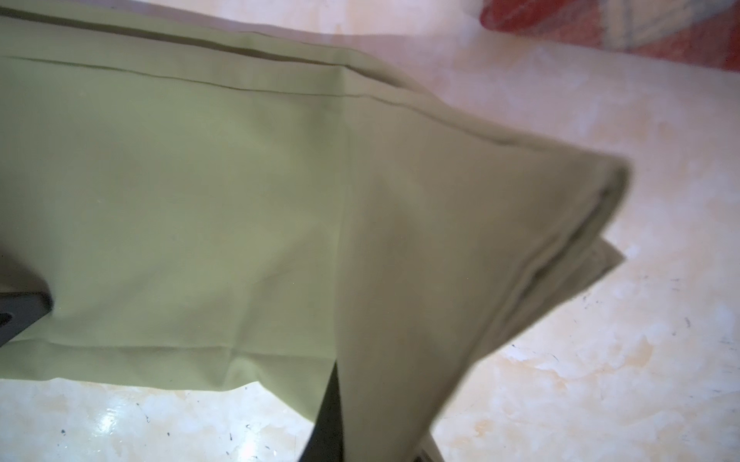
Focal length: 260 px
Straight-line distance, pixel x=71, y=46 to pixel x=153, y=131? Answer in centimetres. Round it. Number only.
5
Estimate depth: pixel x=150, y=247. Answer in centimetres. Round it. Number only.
16
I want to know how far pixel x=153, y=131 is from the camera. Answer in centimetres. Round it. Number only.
15
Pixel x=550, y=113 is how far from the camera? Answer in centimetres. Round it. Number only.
15
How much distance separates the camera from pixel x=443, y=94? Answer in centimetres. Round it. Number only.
15
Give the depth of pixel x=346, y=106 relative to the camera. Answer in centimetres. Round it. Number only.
14
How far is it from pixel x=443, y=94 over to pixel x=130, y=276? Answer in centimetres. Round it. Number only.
22
